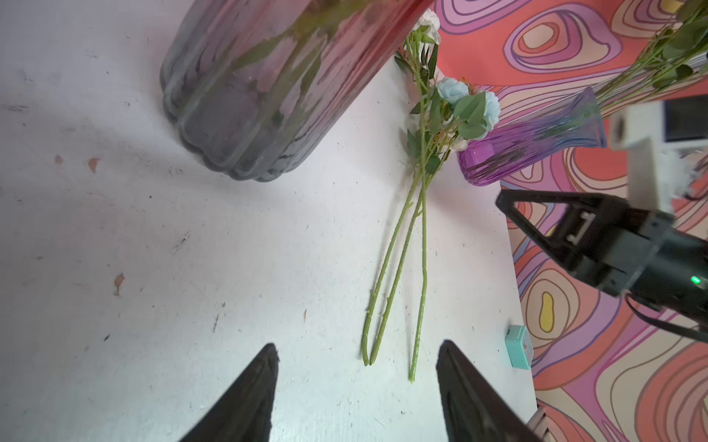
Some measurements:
d(the pale blooms at (452, 89), the spot at pixel (263, 383)) - 40.8 cm.
the spot at pixel (430, 269) camera depth - 36.7 cm.
closest to lens, the spot at pixel (244, 240) or the pale blooms at (452, 89) - The spot at pixel (244, 240).
depth to the spot at pixel (263, 383) - 8.0 cm.
the spot at pixel (175, 52) z distance from camera - 13.7 cm.
camera range to the spot at pixel (77, 150) - 13.4 cm.
